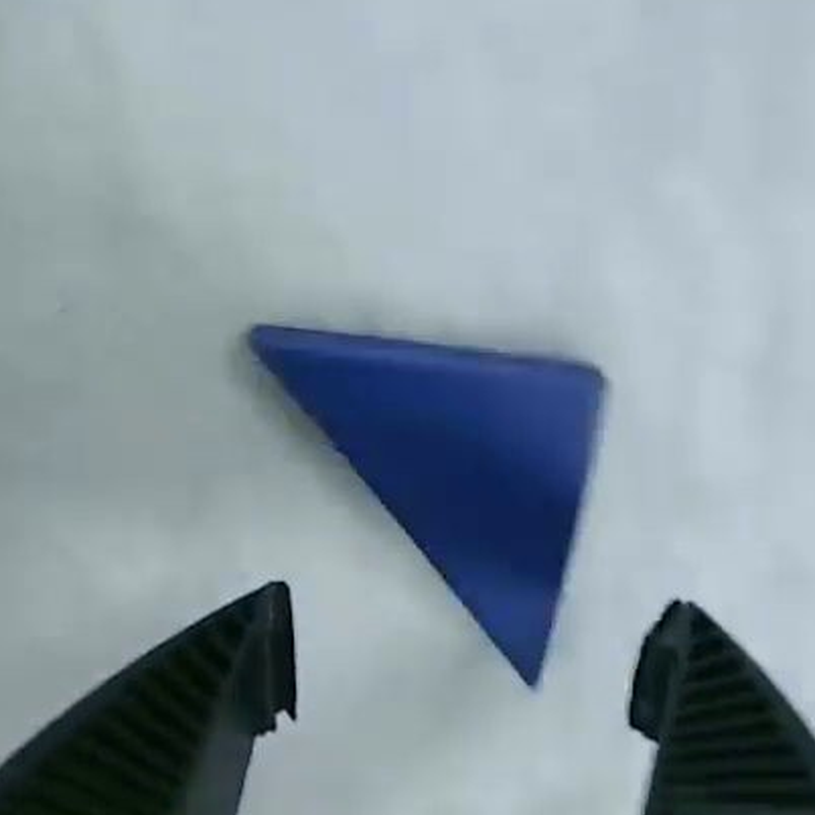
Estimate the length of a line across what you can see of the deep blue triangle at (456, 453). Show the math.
Physical size ≈ 3.1 cm
Edges: (388, 511), (570, 359)
Size in pixels = √((570 - 388)² + (511 - 359)²) = 237 px
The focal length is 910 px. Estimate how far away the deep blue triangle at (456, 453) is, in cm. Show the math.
Depth = focal length · physical size / size in pixels = 910 · 3.1 / 237 = 11.9 cm
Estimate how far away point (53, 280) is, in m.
0.120
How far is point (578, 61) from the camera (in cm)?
10.8
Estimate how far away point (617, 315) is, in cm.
11.9
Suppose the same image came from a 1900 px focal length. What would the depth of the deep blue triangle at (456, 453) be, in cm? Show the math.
Depth = focal length · physical size / size in pixels = 1900 · 3.1 / 237 = 24.9 cm
